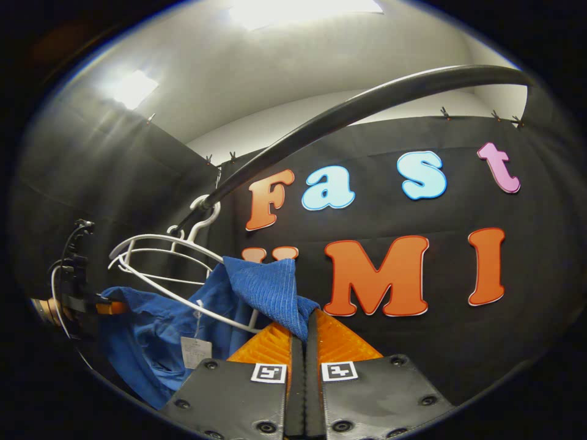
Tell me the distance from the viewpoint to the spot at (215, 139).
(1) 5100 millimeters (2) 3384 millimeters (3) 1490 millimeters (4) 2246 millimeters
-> (4) 2246 millimeters
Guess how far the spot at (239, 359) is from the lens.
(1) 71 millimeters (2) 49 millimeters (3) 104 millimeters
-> (1) 71 millimeters
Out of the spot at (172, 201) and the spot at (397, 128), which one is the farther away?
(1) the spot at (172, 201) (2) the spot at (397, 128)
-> (1) the spot at (172, 201)
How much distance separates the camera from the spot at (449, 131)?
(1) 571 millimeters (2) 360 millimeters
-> (1) 571 millimeters
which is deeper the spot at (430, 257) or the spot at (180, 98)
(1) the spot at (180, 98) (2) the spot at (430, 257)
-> (1) the spot at (180, 98)
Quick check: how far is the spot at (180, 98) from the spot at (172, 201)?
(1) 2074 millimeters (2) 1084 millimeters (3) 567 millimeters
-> (1) 2074 millimeters
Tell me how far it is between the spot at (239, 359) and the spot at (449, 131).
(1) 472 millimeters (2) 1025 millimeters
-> (2) 1025 millimeters
